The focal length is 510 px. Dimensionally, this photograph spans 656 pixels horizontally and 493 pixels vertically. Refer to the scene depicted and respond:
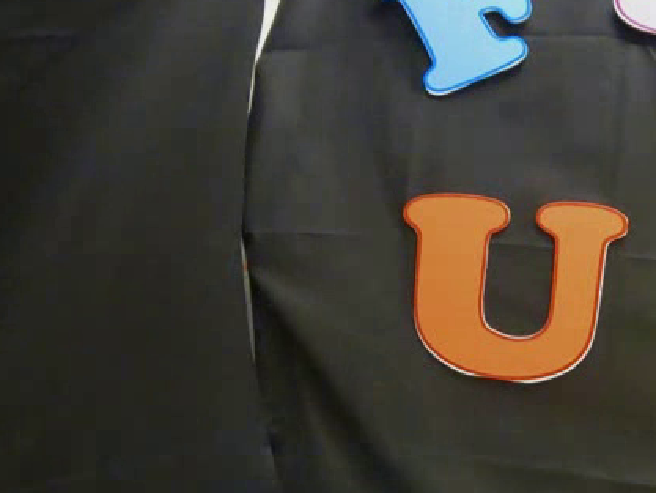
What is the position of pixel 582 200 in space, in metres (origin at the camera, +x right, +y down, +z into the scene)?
(0.326, -0.081, 0.605)

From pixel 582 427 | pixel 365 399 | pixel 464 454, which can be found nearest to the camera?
pixel 582 427

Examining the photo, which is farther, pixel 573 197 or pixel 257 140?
pixel 257 140

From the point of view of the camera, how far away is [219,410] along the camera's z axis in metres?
0.757

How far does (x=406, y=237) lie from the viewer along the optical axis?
722 millimetres

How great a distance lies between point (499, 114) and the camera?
26.15 inches

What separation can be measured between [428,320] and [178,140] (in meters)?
0.488

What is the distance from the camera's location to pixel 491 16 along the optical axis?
670mm

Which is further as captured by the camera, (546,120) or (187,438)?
(187,438)

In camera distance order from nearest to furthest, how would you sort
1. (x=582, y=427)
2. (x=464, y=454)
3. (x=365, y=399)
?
(x=582, y=427)
(x=464, y=454)
(x=365, y=399)

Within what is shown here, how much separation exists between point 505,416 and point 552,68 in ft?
1.901

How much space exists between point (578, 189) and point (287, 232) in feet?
1.431

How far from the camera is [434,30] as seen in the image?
706 millimetres

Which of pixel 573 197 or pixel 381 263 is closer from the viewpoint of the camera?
pixel 573 197

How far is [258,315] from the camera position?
81.6 cm

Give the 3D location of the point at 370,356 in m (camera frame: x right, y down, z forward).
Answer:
(0.062, 0.187, 0.741)

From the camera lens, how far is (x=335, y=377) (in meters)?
0.764

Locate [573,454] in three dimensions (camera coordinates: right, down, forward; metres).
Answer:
(0.338, 0.331, 0.588)

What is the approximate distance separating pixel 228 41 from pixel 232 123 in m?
0.165

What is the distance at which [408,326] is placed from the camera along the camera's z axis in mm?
717

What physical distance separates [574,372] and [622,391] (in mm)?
74

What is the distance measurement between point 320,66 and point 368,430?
667mm

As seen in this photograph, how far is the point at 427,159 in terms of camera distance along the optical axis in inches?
27.96
